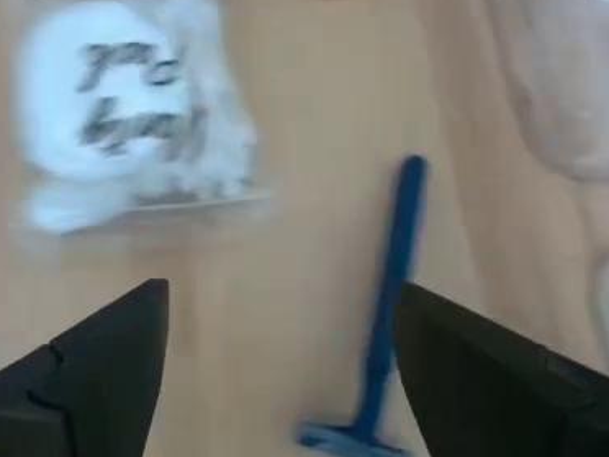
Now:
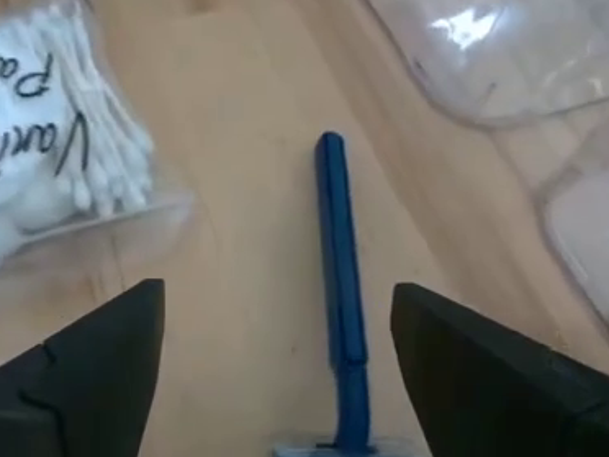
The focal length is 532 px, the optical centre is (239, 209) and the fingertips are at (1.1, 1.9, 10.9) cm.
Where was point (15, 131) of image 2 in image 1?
[141, 117]
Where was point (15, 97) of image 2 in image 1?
[147, 84]
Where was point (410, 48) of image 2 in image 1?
[523, 80]
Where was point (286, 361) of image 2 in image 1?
[325, 352]
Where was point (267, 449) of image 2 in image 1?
[295, 428]
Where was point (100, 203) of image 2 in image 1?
[201, 188]
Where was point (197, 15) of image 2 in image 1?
[325, 2]
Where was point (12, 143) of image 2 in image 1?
[138, 126]
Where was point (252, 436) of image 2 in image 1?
[284, 415]
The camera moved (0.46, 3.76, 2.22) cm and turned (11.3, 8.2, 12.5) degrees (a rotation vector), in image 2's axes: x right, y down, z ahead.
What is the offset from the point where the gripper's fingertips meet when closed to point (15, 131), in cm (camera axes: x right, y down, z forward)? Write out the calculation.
Same point in image 1: (141, 117)
Lens distortion: small
With the camera's turn undone = (141, 117) rotated by (-11.3, -8.2, -12.5) degrees = (55, 253)
Parallax in y = 253 − 131 = 122 px
Pixels from centre = 253 − 209 = 44 px
Depth = (focal length × move down − pixels from centre × move ahead) / parallax = (532 × 3.76 − 44 × 2.22) / 122 = (2000.32 − 97.68) / 122 = 1902.64 / 122 = 15.6 cm
Right of the camera = (x − centre x) × depth / focal length = (15 − 239) × 15.6 / 532 = -6.6 cm
Down from the camera = (y − centre y) × depth / focal length = (131 − 209) × 15.6 / 532 = -2.3 cm
Offset = (right, down, depth) − fingertips = (-6.6, -2.3, 15.6) − (1.1, 1.9, 10.9) = (-7.7, -4.2, 4.7) cm
Between the fingers? no
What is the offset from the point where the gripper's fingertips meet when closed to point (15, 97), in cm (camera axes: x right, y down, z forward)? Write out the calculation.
Same point in image 1: (147, 84)
Lens distortion: small
With the camera's turn undone = (147, 84) rotated by (-11.3, -8.2, -12.5) degrees = (55, 219)
Parallax in y = 219 − 97 = 122 px
Pixels from centre = 219 − 209 = 10 px
Depth = (focal length × move down − pixels from centre × move ahead) / parallax = (532 × 3.76 − 10 × 2.22) / 122 = (2000.32 − 22.2) / 122 = 1978.12 / 122 = 16.2 cm
Right of the camera = (x − centre x) × depth / focal length = (15 − 239) × 16.2 / 532 = -6.8 cm
Down from the camera = (y − centre y) × depth / focal length = (97 − 209) × 16.2 / 532 = -3.4 cm
Offset = (right, down, depth) − fingertips = (-6.8, -3.4, 16.2) − (1.1, 1.9, 10.9) = (-7.9, -5.3, 5.3) cm
Between the fingers? no
